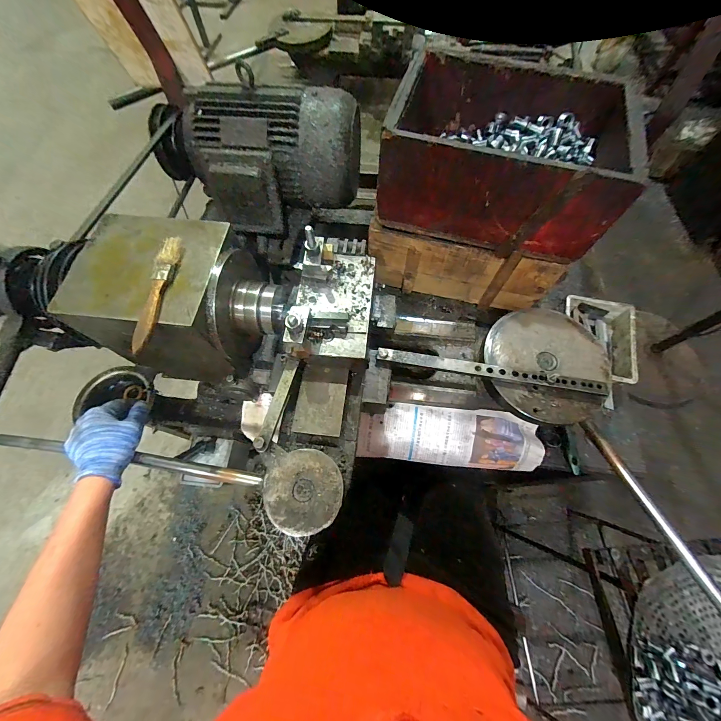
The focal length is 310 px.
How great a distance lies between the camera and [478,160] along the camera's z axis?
1.414 feet

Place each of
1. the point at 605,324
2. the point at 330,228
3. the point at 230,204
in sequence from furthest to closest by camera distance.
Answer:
the point at 330,228 → the point at 605,324 → the point at 230,204

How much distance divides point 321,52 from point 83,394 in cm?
113.7

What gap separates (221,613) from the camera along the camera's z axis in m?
1.059

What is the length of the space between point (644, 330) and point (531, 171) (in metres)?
1.391

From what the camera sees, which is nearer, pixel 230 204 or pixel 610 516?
pixel 230 204

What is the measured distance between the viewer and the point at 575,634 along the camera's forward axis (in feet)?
3.354

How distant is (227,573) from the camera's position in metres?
1.111

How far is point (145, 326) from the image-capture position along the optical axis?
33.9 centimetres

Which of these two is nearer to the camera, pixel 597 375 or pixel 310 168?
pixel 597 375

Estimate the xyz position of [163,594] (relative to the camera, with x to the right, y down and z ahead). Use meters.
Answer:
(-0.683, 0.808, 1.087)

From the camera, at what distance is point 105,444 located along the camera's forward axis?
1.322 feet

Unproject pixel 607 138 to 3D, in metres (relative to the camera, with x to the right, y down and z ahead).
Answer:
(0.397, -0.357, 0.505)

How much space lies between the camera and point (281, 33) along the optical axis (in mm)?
926

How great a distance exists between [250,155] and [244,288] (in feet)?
0.867

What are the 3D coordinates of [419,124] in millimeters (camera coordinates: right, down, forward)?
(110, -440, 585)

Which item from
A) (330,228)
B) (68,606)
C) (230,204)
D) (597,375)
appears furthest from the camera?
(330,228)

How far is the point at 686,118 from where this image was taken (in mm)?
1752

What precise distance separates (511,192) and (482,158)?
2.50 inches

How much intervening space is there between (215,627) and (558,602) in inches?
45.45

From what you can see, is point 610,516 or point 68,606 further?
point 610,516

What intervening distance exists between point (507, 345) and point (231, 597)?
122.5 cm

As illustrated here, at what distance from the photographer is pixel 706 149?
179.4 cm
